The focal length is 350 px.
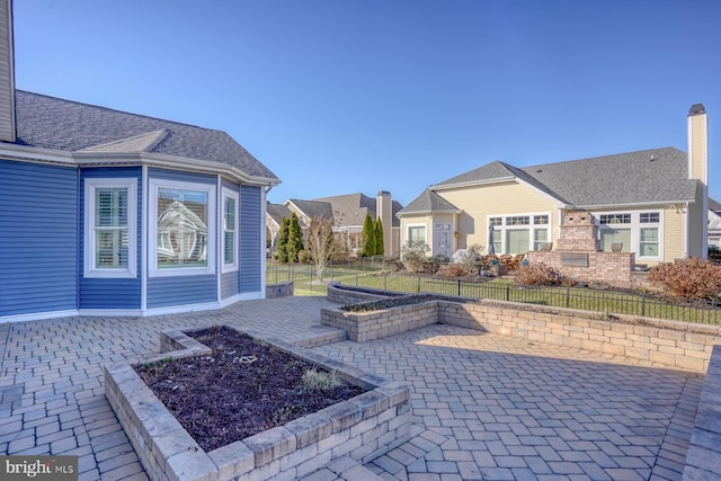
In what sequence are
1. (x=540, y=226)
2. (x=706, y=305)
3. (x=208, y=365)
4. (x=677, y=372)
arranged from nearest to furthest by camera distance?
(x=208, y=365) < (x=677, y=372) < (x=706, y=305) < (x=540, y=226)

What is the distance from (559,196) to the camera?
18094mm

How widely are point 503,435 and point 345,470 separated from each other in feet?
5.67

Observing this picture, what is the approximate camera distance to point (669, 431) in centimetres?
332

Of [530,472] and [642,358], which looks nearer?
[530,472]

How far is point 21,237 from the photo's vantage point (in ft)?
22.9

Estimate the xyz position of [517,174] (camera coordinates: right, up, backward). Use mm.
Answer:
(8723, 3689, -19188)

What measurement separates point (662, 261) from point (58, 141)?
21.3 metres

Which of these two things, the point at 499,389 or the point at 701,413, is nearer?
the point at 701,413

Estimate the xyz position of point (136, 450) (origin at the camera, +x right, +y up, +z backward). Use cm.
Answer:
(-176, -165, -272)

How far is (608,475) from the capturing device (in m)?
2.67

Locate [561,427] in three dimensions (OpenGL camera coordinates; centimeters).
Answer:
(199, -185, -341)

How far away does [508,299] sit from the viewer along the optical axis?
8.40m

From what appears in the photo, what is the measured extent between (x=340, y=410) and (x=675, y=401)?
4.08 metres

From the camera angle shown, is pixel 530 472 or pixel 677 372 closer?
pixel 530 472

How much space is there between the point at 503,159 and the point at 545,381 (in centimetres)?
1943

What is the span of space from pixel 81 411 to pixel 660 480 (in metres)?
5.12

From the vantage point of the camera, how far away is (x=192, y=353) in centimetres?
418

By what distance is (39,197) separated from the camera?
23.5ft

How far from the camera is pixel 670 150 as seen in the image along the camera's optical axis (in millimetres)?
17906

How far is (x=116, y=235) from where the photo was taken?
762 cm

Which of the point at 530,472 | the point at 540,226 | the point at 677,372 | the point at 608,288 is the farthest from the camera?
the point at 540,226

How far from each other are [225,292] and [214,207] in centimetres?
224
